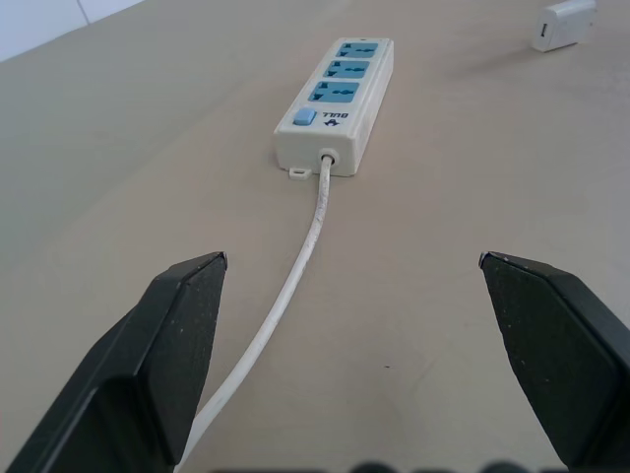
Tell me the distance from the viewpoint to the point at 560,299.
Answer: Depth: 7.1 centimetres.
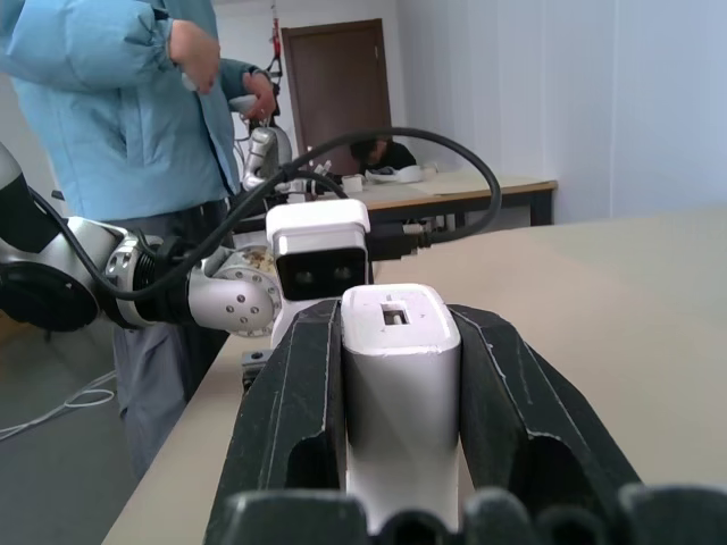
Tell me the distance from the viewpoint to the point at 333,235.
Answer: Depth: 20.2 centimetres.
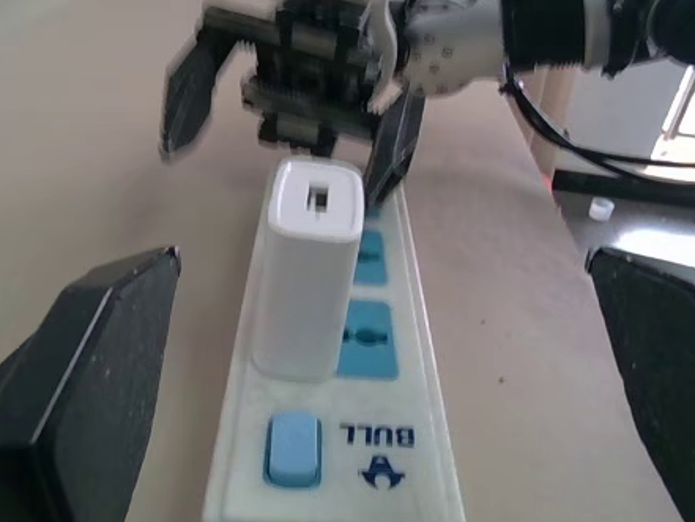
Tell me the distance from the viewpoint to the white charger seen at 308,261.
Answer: Depth: 14.8 centimetres.
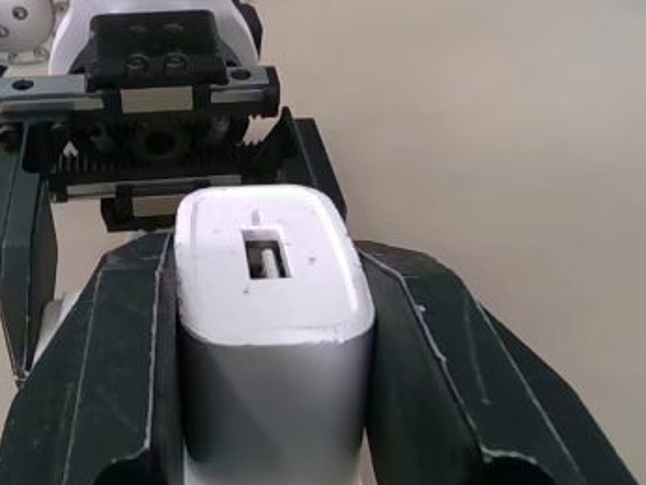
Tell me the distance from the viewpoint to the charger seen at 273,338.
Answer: Depth: 7.7 centimetres.
